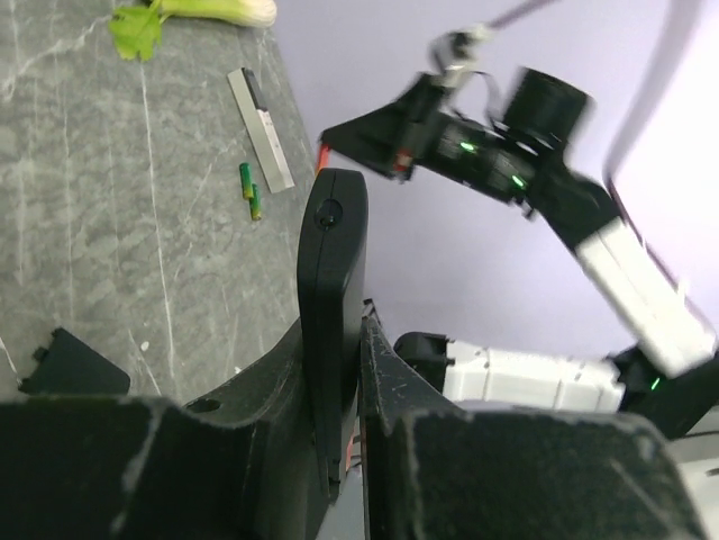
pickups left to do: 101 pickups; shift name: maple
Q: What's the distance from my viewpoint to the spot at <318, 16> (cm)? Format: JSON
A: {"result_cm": 75.0}
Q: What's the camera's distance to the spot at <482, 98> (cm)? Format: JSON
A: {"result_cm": 72.3}
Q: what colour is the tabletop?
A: it's grey with lighter streaks running through it.
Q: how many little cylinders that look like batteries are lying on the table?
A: two of them
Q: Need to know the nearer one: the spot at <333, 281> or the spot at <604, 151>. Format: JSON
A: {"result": "spot at <333, 281>"}
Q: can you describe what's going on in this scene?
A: a dark gripper is hanging over a streaky tabletop with a leafy vegetable, a long thin pale item with a dark part, some small cylinders and a dark angular object on it. off to the right there's a black and white robot arm against a pale background.
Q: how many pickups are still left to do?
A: there are 101 pickups left to do.
